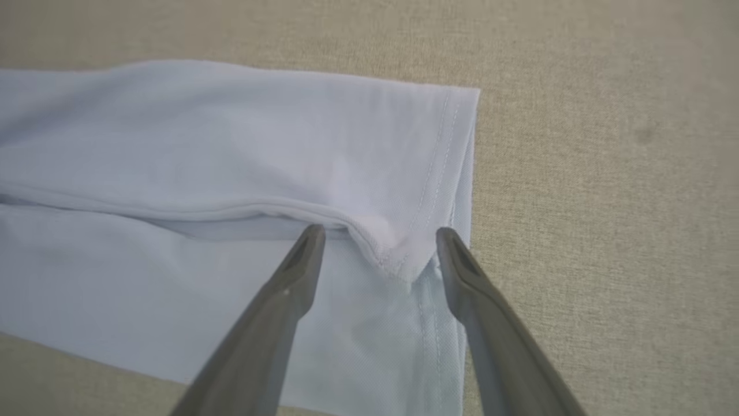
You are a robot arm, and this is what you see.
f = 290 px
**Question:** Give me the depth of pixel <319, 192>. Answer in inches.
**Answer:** 5.9

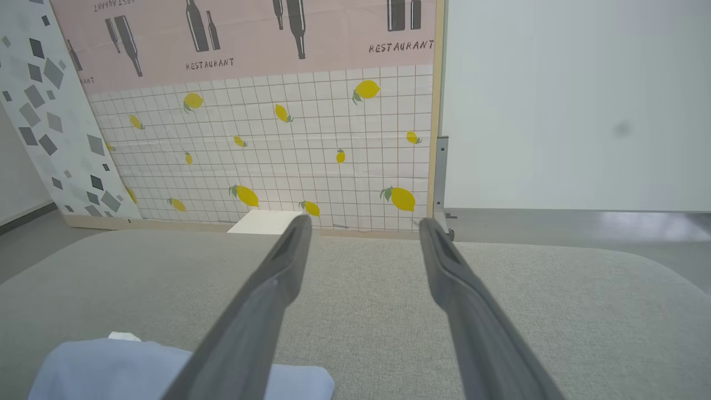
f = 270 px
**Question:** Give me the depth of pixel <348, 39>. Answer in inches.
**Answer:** 29.7

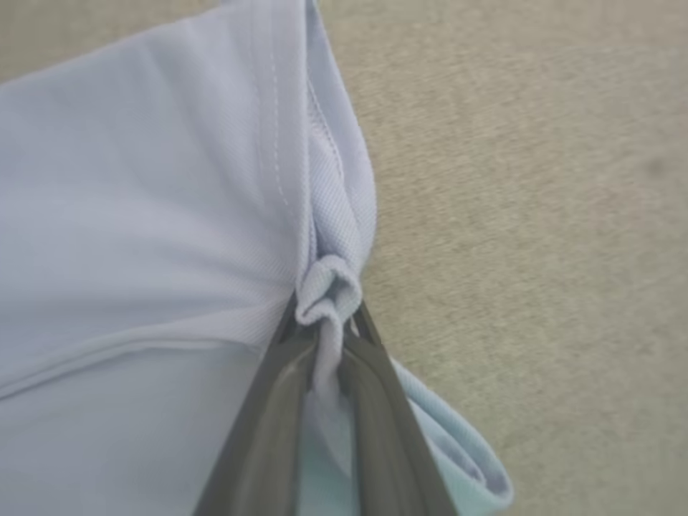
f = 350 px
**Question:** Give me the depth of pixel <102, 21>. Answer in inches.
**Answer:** 4.8

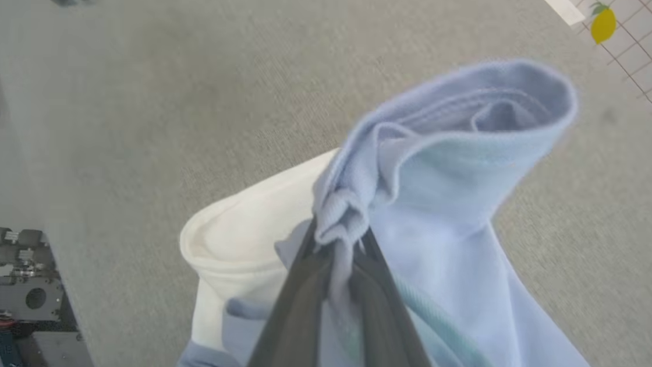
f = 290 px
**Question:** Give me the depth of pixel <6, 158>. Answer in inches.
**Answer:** 7.3

